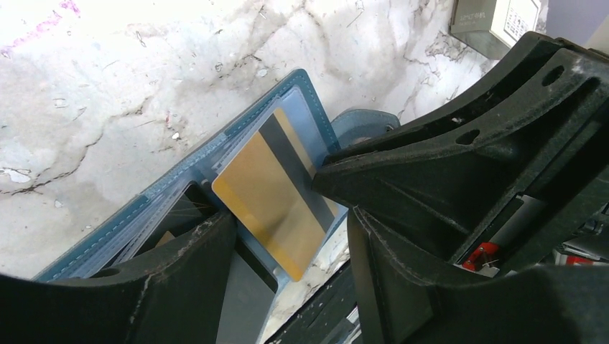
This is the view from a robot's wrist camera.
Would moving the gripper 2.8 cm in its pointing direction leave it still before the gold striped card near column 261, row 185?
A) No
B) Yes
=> A
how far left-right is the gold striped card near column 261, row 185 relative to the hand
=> left by 15 mm
